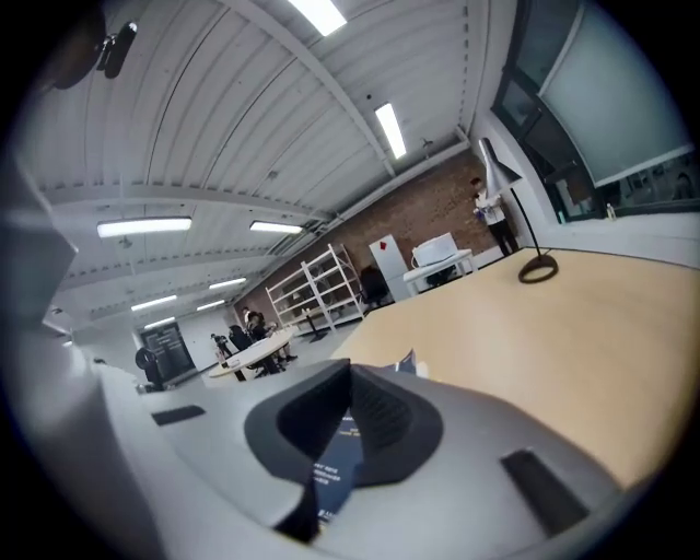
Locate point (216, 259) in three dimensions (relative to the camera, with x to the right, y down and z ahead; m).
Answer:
(-3.053, -0.436, 3.205)

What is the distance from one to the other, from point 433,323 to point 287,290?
16.471 feet

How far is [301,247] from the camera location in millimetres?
4927

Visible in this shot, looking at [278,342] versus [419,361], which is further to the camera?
[278,342]

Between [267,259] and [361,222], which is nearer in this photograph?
[361,222]

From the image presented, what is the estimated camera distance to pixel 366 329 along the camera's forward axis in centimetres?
77.1

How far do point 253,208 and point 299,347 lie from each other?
338.4 centimetres

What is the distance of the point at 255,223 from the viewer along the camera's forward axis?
2450 mm

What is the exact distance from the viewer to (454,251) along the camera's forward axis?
1.683 meters

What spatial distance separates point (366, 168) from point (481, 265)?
3168mm

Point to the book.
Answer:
[341, 450]

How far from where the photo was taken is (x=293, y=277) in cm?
477.0

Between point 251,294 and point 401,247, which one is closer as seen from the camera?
point 401,247

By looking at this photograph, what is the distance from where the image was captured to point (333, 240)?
14.827 ft

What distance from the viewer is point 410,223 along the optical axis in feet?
11.519

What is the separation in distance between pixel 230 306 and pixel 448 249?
6673 mm

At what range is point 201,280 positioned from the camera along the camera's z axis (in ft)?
13.124

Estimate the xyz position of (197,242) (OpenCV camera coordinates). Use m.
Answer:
(-2.905, -0.702, 2.483)
